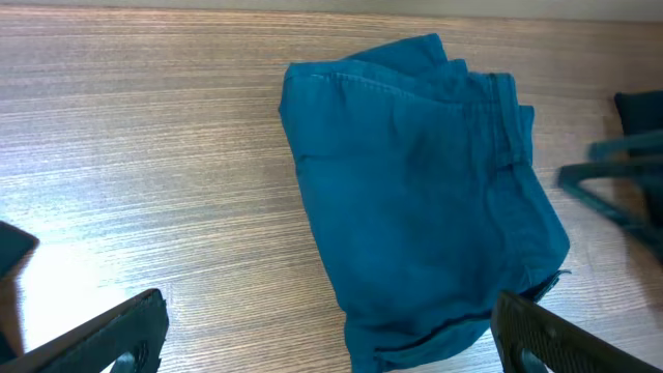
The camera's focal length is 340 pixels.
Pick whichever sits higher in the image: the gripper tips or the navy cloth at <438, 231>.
the navy cloth at <438, 231>
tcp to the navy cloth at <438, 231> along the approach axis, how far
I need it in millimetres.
around 191 millimeters
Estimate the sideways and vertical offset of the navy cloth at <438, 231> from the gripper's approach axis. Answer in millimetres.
99 millimeters to the right / 102 millimeters down
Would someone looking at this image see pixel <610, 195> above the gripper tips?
yes
